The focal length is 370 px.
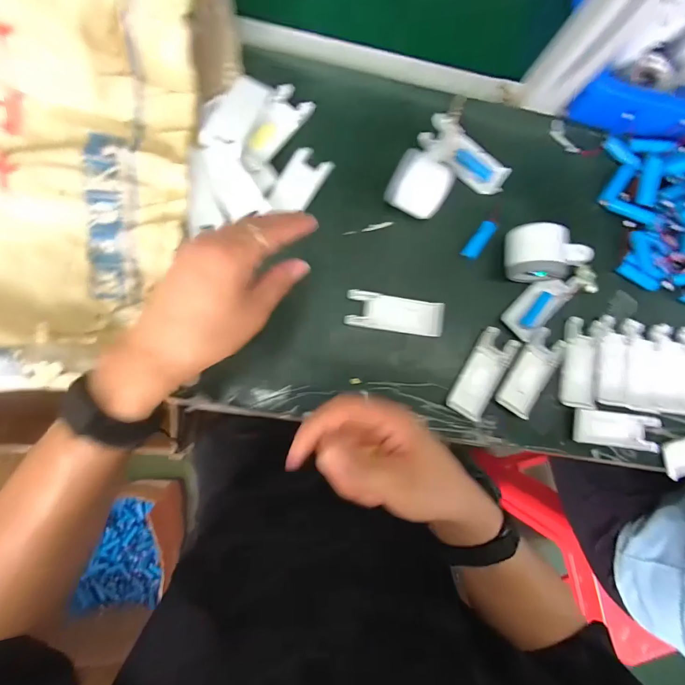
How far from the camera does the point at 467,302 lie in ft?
1.426

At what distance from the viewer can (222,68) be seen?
41.5cm

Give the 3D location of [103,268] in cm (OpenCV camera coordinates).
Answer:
(-23.7, -7.3, 36.6)

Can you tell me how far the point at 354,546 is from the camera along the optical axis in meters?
0.376

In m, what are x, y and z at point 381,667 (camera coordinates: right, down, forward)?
(0.026, 0.216, 0.246)

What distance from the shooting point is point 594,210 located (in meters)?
0.472

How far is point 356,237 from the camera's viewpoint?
427mm

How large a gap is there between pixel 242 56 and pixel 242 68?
1.2 centimetres

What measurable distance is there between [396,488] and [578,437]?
0.313 metres

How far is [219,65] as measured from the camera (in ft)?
1.359

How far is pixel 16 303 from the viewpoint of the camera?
13.53 inches

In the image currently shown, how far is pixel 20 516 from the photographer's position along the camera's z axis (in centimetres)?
24.1

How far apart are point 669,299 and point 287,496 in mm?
529

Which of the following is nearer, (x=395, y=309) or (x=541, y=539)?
(x=395, y=309)

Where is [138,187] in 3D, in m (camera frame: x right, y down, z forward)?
(-0.198, -0.150, 0.358)

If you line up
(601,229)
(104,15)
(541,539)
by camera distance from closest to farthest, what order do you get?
1. (104,15)
2. (601,229)
3. (541,539)

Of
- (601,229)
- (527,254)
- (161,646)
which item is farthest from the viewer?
(601,229)

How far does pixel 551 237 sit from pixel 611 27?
185mm

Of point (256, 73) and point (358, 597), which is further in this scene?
point (256, 73)

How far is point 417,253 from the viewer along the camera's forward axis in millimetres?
434

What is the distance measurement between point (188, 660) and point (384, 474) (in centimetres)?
18.9

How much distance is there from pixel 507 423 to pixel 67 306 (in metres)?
0.484

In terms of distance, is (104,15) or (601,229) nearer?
(104,15)
